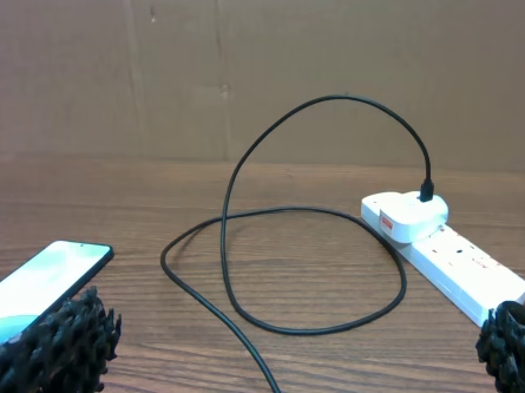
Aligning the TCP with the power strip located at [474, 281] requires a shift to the right.
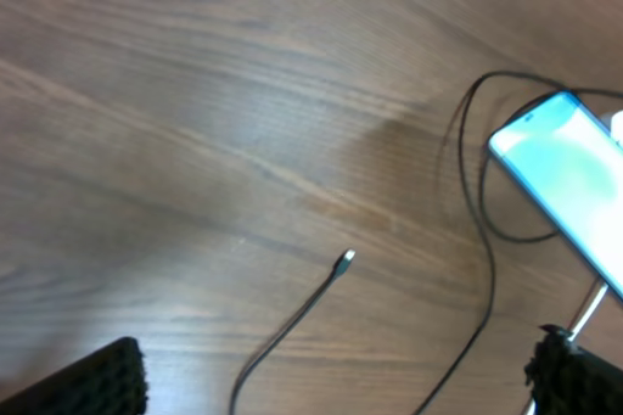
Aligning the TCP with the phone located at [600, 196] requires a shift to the right.
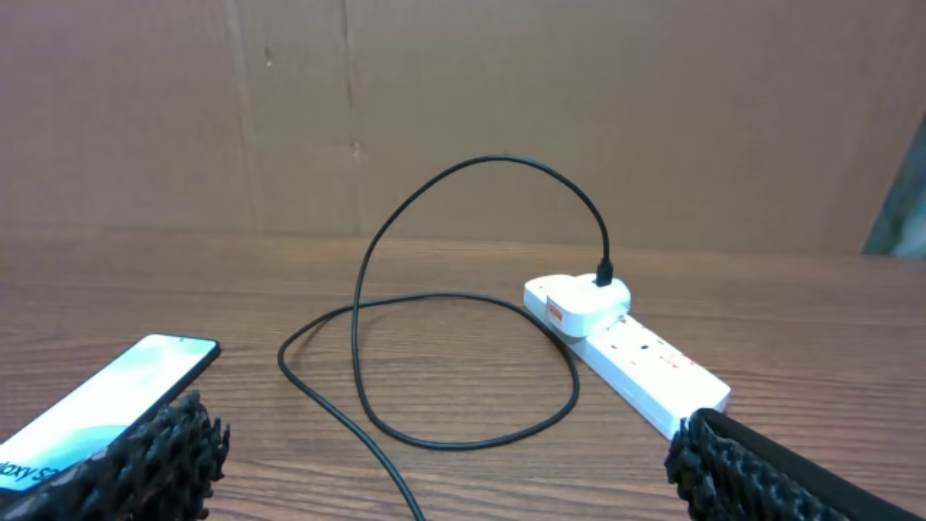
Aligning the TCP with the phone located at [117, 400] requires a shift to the left.
